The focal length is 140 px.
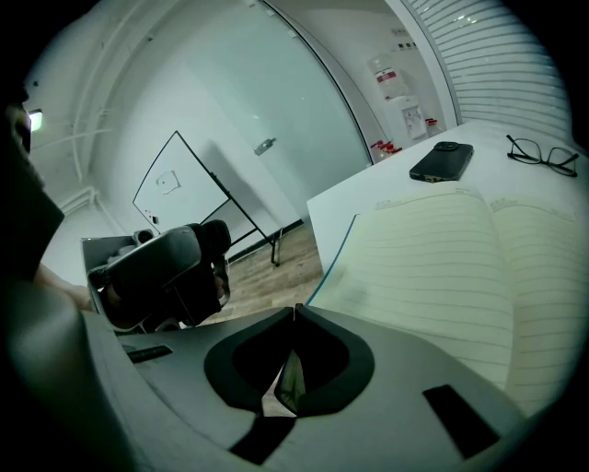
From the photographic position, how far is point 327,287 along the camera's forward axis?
0.132 metres

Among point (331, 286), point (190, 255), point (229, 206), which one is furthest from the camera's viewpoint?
point (229, 206)

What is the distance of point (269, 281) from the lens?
4.587 ft

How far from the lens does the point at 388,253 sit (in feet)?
0.384

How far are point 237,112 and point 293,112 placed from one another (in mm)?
472

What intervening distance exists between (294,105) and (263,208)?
1157 millimetres

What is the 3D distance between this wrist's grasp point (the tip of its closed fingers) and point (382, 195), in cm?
18.8

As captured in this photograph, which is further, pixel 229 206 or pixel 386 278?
pixel 229 206

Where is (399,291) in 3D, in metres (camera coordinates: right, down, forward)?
(0.081, 0.044, 0.088)

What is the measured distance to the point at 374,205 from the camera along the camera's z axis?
177 millimetres

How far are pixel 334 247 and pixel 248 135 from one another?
131.8 cm

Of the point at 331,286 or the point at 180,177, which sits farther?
the point at 180,177

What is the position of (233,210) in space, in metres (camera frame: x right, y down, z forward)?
(-0.748, -0.285, 1.594)

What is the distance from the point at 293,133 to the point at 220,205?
0.997m

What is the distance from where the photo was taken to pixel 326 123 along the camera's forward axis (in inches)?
38.74

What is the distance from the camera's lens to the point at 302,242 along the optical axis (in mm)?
1561

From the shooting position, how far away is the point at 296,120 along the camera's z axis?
3.192 ft

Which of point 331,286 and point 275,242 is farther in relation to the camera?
point 275,242

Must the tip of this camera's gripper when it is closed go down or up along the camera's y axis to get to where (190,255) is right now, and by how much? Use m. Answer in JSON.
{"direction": "up", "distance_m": 0.041}

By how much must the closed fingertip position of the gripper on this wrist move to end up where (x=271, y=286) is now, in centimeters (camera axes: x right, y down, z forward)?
(-22.4, 46.6, 122.4)

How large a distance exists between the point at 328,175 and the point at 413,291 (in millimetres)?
1338

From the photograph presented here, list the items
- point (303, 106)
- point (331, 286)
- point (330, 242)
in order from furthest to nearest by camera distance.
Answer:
point (303, 106) → point (330, 242) → point (331, 286)

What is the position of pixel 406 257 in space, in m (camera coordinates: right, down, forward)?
(0.098, 0.021, 0.103)

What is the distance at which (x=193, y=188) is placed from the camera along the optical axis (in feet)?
3.985

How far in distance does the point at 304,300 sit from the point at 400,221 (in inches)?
41.34

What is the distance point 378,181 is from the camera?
21.2 cm

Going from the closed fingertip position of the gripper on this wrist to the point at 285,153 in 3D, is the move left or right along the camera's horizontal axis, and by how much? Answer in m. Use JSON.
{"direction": "left", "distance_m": 0.076}
